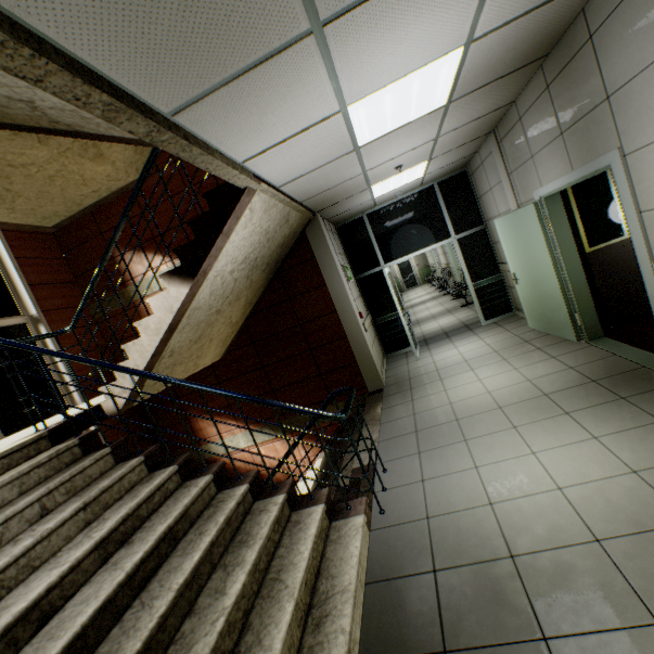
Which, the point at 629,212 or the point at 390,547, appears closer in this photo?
the point at 390,547

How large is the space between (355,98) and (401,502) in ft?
11.1

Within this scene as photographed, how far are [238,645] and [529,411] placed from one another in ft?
10.8

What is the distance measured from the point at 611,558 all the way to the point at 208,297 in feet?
13.8

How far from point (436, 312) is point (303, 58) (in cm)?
1006

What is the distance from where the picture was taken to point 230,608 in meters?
1.96

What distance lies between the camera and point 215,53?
1765mm

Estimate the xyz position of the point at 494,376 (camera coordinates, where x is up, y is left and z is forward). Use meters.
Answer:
(-0.70, -2.36, 4.84)

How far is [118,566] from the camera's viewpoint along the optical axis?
85.9 inches

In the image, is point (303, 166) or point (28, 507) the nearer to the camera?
point (28, 507)

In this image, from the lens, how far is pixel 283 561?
242cm

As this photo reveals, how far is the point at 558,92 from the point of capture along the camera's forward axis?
3.43 meters

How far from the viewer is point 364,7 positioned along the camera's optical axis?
1.84 metres

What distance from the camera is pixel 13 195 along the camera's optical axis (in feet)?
17.5

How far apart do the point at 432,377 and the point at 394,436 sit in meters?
1.79

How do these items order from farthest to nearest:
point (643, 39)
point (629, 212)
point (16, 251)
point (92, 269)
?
1. point (92, 269)
2. point (16, 251)
3. point (629, 212)
4. point (643, 39)

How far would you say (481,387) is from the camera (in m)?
4.67

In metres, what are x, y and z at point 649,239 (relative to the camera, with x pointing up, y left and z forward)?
(0.75, -2.76, 2.92)

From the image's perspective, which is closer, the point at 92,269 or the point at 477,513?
the point at 477,513

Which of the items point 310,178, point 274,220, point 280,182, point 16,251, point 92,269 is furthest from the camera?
point 92,269

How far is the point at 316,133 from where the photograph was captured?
306cm

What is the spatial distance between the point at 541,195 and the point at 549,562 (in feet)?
13.8

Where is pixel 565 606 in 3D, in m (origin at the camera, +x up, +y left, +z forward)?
(-1.47, -1.25, 1.78)
